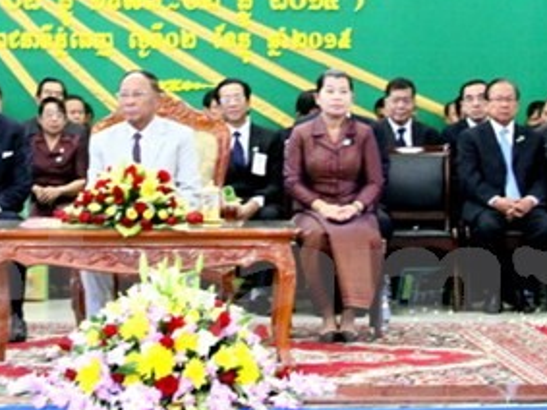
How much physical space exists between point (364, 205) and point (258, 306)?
3.32 feet

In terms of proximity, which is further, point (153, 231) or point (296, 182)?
point (296, 182)

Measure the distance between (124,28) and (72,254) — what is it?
390 cm

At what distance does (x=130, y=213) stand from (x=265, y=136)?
2449 millimetres

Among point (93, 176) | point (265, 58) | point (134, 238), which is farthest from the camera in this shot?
point (265, 58)

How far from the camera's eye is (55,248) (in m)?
4.19

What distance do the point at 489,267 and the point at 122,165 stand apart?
2.71 metres

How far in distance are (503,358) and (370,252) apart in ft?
2.86

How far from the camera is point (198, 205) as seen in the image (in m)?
4.88

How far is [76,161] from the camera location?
20.7ft

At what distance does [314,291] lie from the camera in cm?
539

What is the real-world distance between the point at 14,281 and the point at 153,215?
1341 millimetres

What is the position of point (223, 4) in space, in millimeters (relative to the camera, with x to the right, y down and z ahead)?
(-340, -1359, 7874)

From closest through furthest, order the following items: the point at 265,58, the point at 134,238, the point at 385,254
the point at 134,238 → the point at 385,254 → the point at 265,58

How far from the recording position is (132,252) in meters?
4.17

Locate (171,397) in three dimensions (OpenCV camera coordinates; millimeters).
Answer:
(-235, 438, 2700)

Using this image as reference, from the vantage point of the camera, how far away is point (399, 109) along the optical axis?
7141mm

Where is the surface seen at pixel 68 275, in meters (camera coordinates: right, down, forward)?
(-1.24, 0.43, 7.04)

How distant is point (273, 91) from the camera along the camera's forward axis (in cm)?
792

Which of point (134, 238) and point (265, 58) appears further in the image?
point (265, 58)

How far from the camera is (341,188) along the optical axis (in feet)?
18.4

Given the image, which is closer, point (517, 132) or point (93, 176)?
point (93, 176)

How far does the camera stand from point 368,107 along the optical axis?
8.05 m
